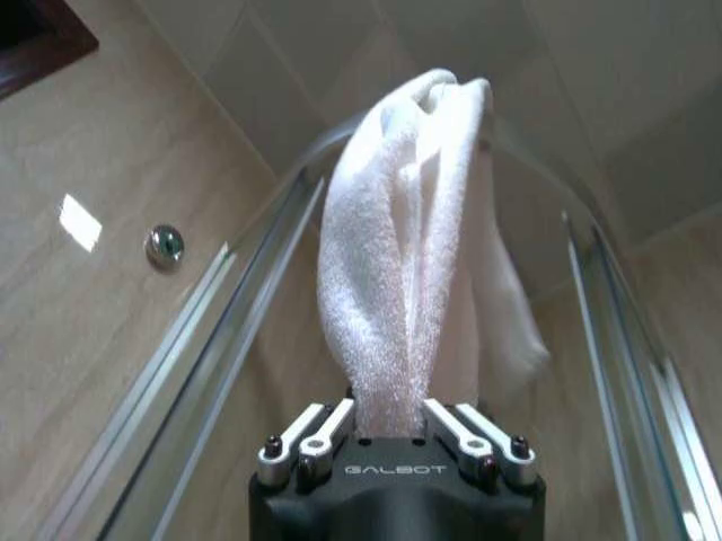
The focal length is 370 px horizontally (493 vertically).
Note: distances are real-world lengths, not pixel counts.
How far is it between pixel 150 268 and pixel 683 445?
1.251m

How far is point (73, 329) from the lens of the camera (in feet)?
2.506

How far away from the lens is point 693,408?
2.731 ft

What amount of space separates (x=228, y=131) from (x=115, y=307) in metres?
0.602

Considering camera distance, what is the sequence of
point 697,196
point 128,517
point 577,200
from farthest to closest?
1. point 697,196
2. point 577,200
3. point 128,517

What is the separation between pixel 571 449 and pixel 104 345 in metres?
1.139

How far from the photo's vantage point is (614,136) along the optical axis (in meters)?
1.013

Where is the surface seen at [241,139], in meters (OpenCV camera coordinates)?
(-0.431, -0.355, 1.273)

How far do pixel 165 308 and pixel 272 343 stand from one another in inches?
12.66

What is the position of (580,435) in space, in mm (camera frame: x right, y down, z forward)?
(559, 315, 950)

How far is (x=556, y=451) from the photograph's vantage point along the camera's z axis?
0.972m

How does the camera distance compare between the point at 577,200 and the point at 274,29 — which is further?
the point at 274,29

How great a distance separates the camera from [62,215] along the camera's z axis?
819mm

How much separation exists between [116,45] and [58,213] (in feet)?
1.503

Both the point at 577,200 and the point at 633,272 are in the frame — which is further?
the point at 633,272

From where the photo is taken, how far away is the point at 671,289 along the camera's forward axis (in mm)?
1012

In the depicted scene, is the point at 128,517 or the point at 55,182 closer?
the point at 128,517

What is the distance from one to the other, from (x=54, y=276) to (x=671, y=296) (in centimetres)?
152.2

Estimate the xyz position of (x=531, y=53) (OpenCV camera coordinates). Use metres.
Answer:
(0.437, -0.437, 0.961)

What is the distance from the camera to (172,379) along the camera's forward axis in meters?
0.833

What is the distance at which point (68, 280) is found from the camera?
30.94 inches

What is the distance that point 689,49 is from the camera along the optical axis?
2.901 feet

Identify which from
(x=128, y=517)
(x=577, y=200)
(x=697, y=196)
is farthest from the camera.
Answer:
(x=697, y=196)
